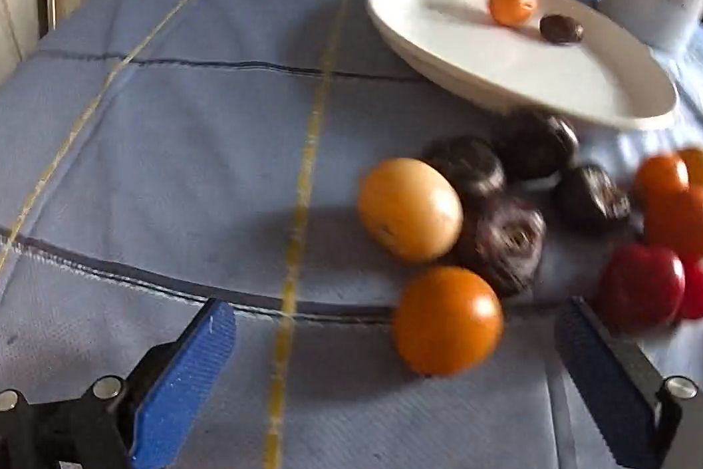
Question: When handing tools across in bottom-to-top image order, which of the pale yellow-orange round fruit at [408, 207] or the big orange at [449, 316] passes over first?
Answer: The big orange

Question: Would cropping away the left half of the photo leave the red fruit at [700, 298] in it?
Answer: Yes

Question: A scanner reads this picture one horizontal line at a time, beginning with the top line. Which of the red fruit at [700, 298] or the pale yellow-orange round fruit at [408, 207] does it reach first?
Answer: The pale yellow-orange round fruit

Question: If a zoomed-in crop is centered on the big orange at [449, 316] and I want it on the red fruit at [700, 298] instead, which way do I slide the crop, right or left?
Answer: Right

